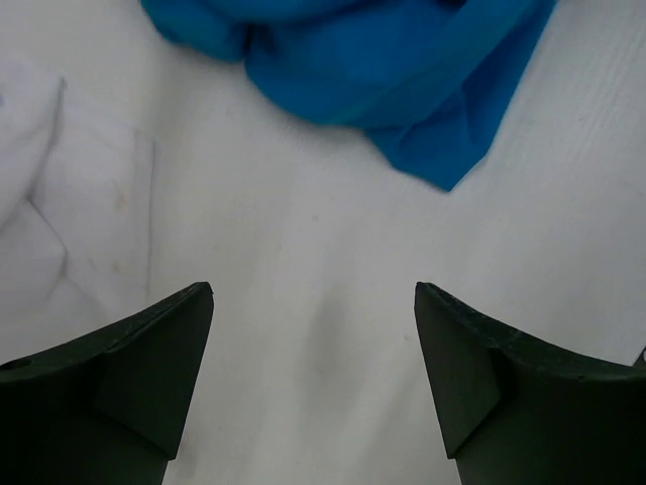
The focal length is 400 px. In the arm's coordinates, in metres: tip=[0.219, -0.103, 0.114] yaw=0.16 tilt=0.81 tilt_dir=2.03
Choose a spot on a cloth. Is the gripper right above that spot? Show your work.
Cloth: at (420, 73)
Going straight down, the gripper lands at: (363, 255)
Offset right in the picture ≈ 0.036 m
Offset up in the picture ≈ 0.089 m
Picture right, in the arm's axes = (cos(yaw), sin(yaw)) = (cos(0.16), sin(0.16)) = (0.987, 0.159)
Picture up, in the arm's axes = (-sin(yaw), cos(yaw)) = (-0.159, 0.987)
Move = offset right × picture right + offset up × picture up = 0.036 × (0.987, 0.159) + 0.089 × (-0.159, 0.987) = (0.021, 0.094) m
Target = tip + move = (0.219, -0.103) + (0.021, 0.094) = (0.240, -0.009) m
Length of the move = √(0.021² + 0.094²) = 0.096 m
Lined up (within 0.02 m)? 0.096 ≥ 0.02, so no
